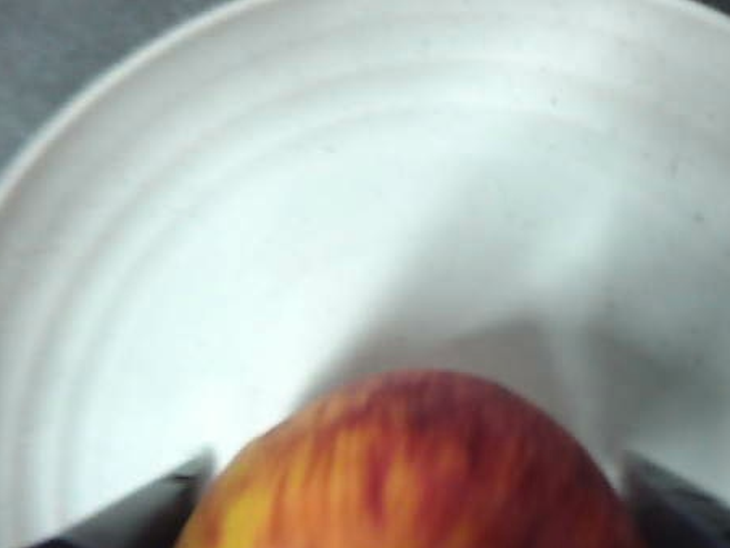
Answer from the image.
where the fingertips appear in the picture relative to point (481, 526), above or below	above
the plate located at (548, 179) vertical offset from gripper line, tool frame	5.1 centimeters up
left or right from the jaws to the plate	right
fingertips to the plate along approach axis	1.6 centimeters
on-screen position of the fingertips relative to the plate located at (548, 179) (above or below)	below
